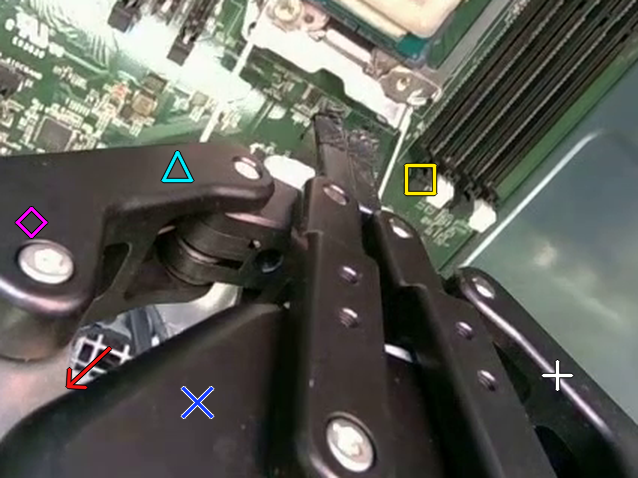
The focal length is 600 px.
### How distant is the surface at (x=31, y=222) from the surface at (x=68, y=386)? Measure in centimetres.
2.0cm

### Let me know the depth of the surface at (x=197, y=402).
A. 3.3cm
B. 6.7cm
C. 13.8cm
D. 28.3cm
B.

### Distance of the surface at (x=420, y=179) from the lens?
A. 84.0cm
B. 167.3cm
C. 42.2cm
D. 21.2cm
D.

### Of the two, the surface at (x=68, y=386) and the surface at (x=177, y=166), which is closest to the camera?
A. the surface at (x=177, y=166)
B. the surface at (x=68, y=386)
B.

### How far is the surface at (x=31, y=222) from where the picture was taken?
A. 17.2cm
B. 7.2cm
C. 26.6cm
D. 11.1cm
B.

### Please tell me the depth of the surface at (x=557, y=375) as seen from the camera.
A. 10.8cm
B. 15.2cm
A.

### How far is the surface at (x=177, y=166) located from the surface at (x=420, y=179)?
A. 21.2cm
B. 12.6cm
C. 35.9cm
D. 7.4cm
B.

